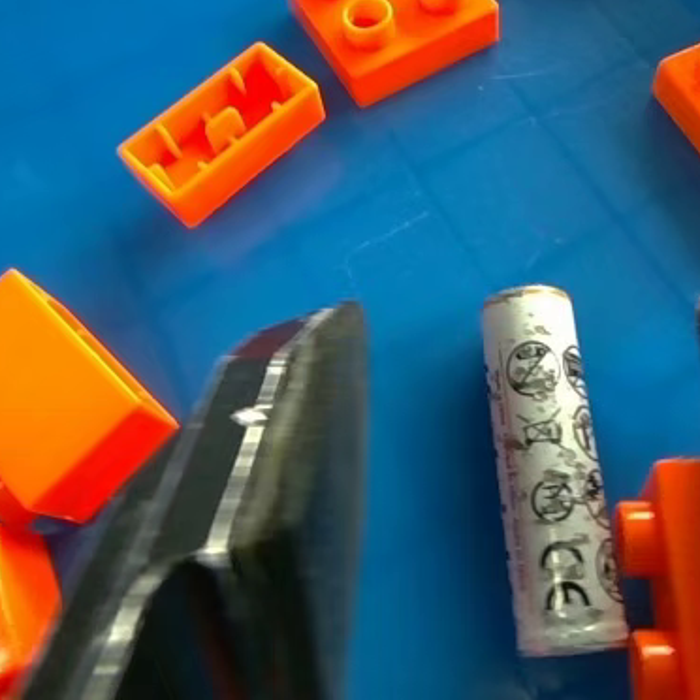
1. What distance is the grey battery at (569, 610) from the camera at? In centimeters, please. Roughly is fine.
9 centimeters.
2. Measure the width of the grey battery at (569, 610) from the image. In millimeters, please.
13 millimeters.
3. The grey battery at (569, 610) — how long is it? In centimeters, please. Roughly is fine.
5 centimeters.
